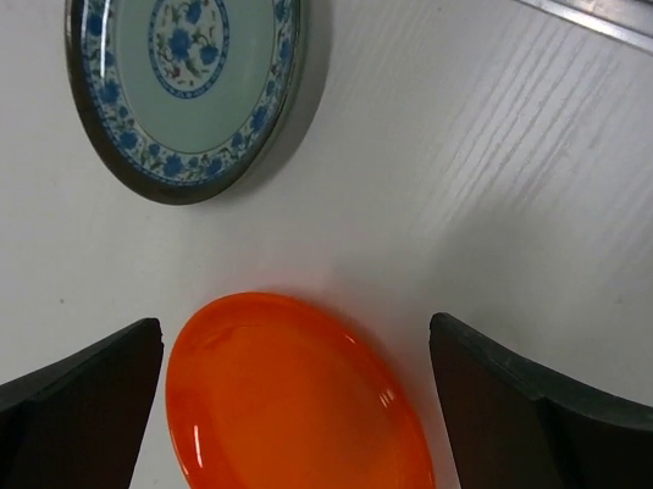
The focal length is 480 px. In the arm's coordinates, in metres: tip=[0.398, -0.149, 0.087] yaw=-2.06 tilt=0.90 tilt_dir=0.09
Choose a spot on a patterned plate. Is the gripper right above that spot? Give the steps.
Patterned plate: at (186, 55)
Where the gripper would land: (384, 289)
Gap right in the picture ≈ -0.100 m
Gap up in the picture ≈ 0.105 m
Picture right, in the arm's axes = (cos(yaw), sin(yaw)) = (cos(-2.06), sin(-2.06)) = (-0.470, -0.883)
Picture up, in the arm's axes = (-sin(yaw), cos(yaw)) = (0.883, -0.470)
Move = gap right × picture right + gap up × picture up = -0.100 × (-0.470, -0.883) + 0.105 × (0.883, -0.470) = (0.140, 0.039) m
Goal = tip + move = (0.398, -0.149) + (0.140, 0.039) = (0.538, -0.110) m
Distance to move = √(0.140² + 0.039²) = 0.145 m
Lined up (within 0.02 m)? 0.145 ≥ 0.02, so no
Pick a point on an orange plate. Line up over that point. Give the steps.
Orange plate: at (300, 445)
Where the gripper would land: (384, 289)
Gap right in the picture ≈ -0.041 m
Gap up in the picture ≈ -0.081 m
Picture right, in the arm's axes = (cos(yaw), sin(yaw)) = (cos(-2.06), sin(-2.06)) = (-0.470, -0.883)
Picture up, in the arm's axes = (-sin(yaw), cos(yaw)) = (0.883, -0.470)
Move = gap right × picture right + gap up × picture up = -0.041 × (-0.470, -0.883) + (-0.081) × (0.883, -0.470) = (-0.052, 0.074) m
Goal = tip + move = (0.398, -0.149) + (-0.052, 0.074) = (0.346, -0.075) m
Distance to move = √((-0.052)² + 0.074²) = 0.090 m
Lined up already (within 0.02 m)? 0.090 ≥ 0.02, so no
